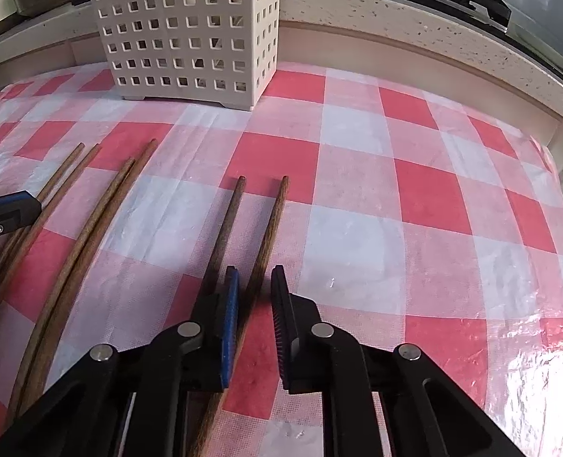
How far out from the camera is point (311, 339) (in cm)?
7.9

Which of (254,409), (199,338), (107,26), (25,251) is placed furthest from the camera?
(107,26)

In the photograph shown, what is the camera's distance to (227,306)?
0.092 m

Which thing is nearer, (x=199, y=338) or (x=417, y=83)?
(x=199, y=338)

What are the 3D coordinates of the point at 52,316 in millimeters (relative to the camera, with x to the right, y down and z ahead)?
(-116, 49, 105)

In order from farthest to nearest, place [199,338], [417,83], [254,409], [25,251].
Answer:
1. [417,83]
2. [25,251]
3. [254,409]
4. [199,338]

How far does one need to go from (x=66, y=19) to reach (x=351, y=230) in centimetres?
41.0

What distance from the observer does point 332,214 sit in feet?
0.523

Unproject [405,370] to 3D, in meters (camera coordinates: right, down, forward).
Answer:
(0.035, 0.039, 0.065)

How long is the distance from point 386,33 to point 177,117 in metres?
0.212

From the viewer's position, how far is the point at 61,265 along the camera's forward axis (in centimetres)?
12.5

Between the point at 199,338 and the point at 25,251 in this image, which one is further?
the point at 25,251

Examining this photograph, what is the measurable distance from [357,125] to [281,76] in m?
0.102

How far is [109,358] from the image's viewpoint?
0.199 ft

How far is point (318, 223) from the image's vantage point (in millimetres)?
155

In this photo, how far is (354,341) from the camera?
76 mm

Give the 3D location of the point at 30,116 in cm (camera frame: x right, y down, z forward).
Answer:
(-29.5, -12.9, 21.3)

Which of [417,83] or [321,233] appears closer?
[321,233]

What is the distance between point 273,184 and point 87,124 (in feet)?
0.616

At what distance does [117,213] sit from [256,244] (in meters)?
0.087

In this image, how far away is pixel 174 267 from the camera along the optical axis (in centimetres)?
13.3

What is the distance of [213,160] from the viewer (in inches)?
6.98

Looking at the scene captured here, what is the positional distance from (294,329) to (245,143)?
0.466 feet
